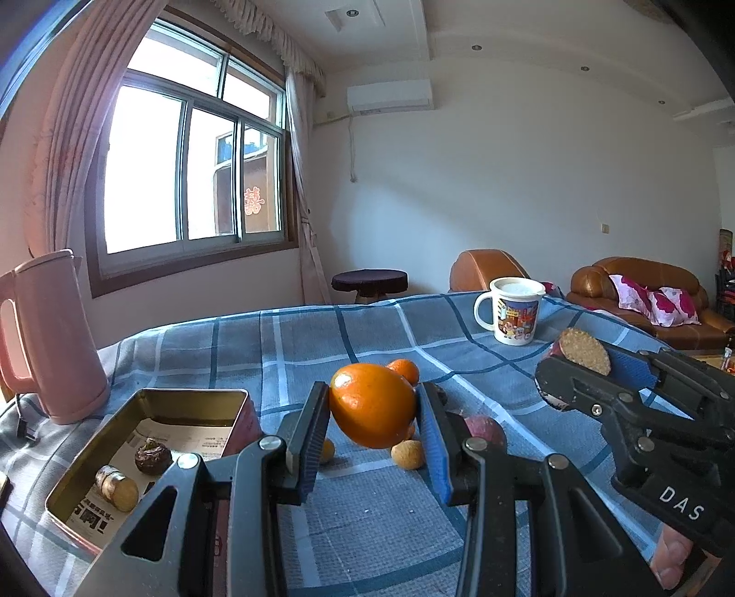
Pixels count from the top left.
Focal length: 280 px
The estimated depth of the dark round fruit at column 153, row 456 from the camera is 168 mm.
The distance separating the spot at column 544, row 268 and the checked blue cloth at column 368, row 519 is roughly 2761 mm.
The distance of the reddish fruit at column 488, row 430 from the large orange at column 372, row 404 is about 127 mm.
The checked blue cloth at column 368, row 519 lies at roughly 160 mm from the camera.
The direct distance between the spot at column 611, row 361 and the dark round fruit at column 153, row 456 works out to 337 mm.
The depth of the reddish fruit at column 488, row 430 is 182 mm.
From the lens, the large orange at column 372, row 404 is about 103 mm away.
